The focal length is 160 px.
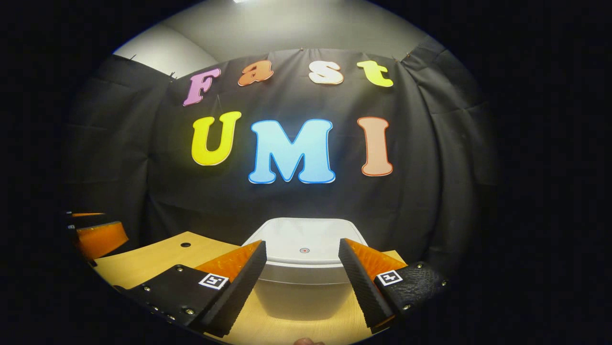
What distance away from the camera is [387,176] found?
1.975 ft

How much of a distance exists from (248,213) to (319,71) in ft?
2.885

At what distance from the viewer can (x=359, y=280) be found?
79mm

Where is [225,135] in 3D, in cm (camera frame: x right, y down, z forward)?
(-36.2, -21.7, 63.0)

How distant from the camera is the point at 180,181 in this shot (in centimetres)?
62.2

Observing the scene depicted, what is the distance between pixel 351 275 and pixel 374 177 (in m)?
0.580

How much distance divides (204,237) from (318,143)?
776 mm

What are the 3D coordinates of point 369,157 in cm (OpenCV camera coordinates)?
(28.7, -9.0, 60.3)

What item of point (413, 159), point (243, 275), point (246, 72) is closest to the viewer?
point (243, 275)

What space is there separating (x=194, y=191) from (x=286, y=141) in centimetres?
55.0

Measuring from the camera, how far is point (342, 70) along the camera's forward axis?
2.038ft

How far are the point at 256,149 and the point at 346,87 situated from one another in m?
0.553

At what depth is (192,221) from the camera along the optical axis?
63.5 centimetres

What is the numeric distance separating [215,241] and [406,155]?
1.041 m

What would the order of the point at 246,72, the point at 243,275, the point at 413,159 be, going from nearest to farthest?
the point at 243,275
the point at 413,159
the point at 246,72

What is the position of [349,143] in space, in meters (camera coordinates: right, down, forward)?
(0.196, -0.151, 0.602)

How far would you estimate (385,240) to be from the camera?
0.592 metres

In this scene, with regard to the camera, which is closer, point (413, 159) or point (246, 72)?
point (413, 159)

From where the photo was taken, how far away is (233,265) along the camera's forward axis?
0.090 m

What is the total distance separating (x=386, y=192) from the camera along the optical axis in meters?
0.601

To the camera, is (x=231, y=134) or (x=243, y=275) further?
(x=231, y=134)

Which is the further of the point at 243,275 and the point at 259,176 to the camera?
the point at 259,176

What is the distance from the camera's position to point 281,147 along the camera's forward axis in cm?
60.6
